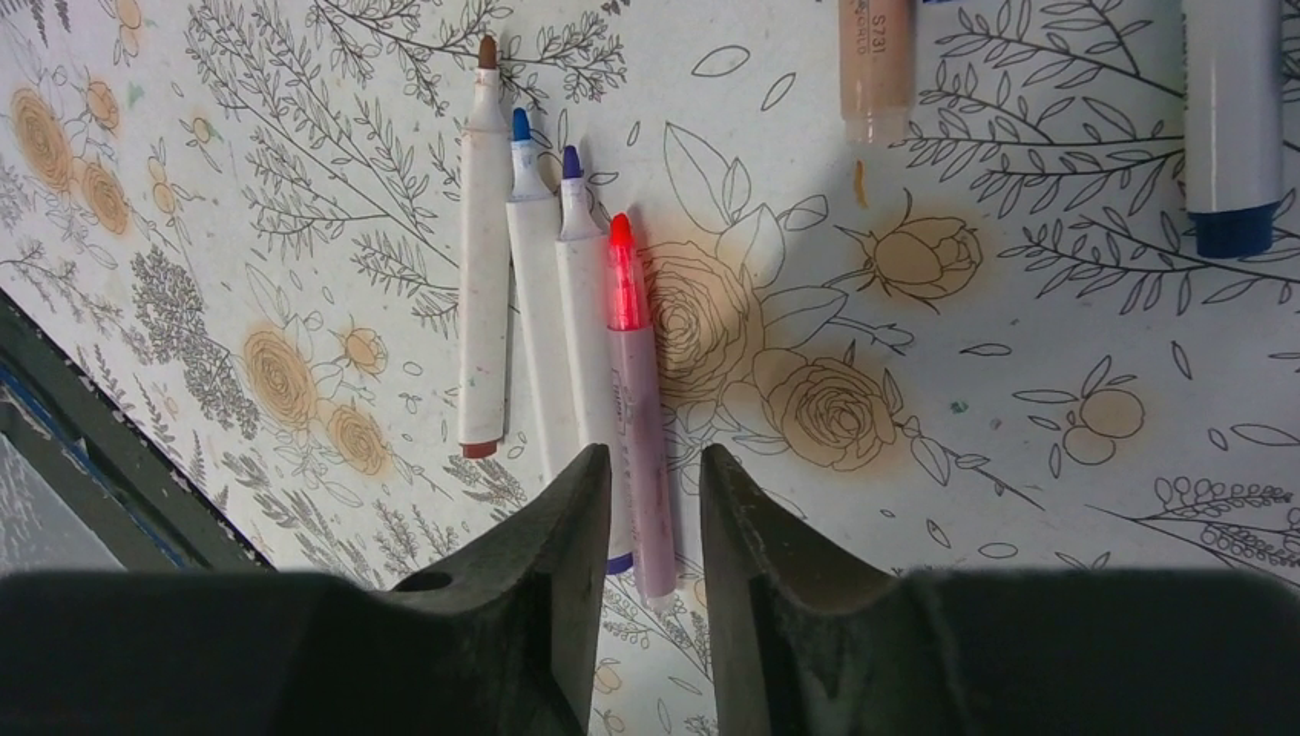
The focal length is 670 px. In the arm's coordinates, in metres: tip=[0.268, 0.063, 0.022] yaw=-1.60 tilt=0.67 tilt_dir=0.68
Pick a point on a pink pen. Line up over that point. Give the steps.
Pink pen: pixel (629, 305)
Spot straight below the gripper: (691, 421)
Error right in the picture ~ -0.012 m
Error up in the picture ~ 0.031 m
Picture right, in the arm's axes = (cos(yaw), sin(yaw)) = (cos(-1.60), sin(-1.60)) = (-0.029, -1.000)
Picture up, in the arm's axes = (-sin(yaw), cos(yaw)) = (1.000, -0.029)
Move = error right * picture right + error up * picture up = -0.012 * (-0.029, -1.000) + 0.031 * (1.000, -0.029) = (0.031, 0.011) m
New position = tip + move = (0.268, 0.063) + (0.031, 0.011) = (0.299, 0.074) m
Length of the move = sqrt(0.031**2 + 0.011**2) = 0.033 m
Lined up already (within 0.02 m)? 0.033 >= 0.02, so no
